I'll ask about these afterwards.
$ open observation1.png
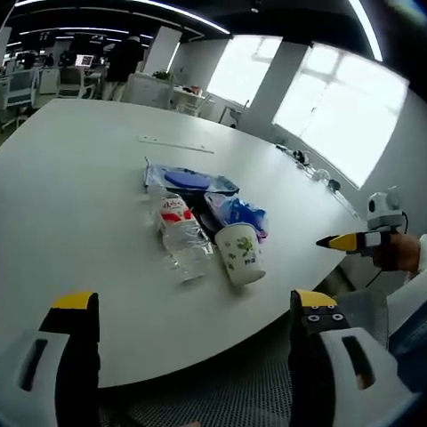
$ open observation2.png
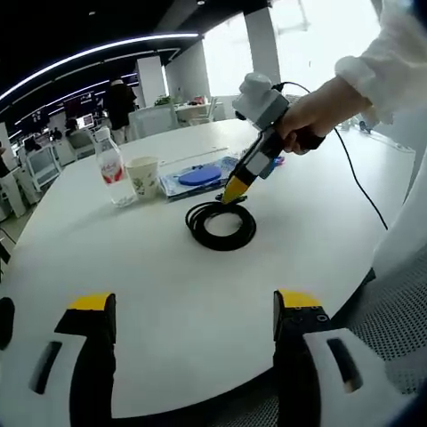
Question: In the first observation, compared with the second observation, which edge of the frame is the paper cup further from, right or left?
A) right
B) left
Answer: B) left

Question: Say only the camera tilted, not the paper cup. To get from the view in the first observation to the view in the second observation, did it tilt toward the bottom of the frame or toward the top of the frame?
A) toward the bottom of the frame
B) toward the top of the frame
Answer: A) toward the bottom of the frame

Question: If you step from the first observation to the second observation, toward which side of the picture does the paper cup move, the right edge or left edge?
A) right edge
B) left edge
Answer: B) left edge

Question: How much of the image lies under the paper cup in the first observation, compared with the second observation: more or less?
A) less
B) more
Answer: A) less

